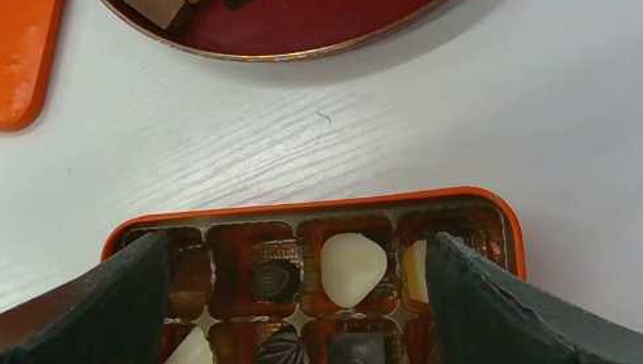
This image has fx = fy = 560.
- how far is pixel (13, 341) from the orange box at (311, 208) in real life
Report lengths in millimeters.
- 167 millimeters
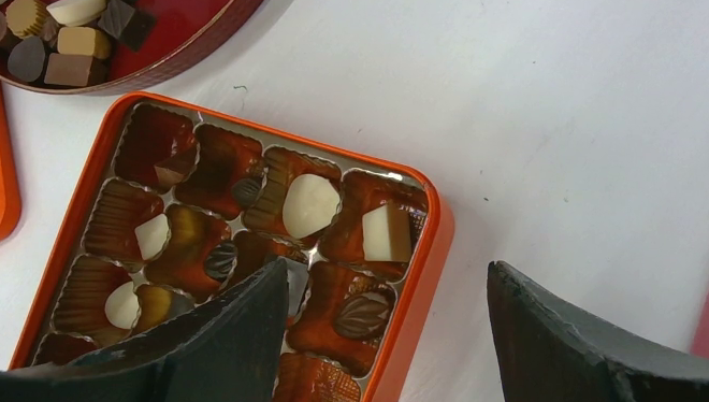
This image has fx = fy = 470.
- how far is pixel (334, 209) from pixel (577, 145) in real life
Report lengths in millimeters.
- 127 millimeters
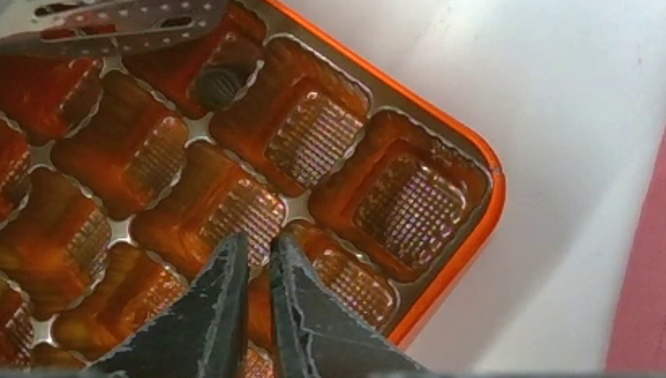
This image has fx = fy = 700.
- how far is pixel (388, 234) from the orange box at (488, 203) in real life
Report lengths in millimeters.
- 56 millimeters
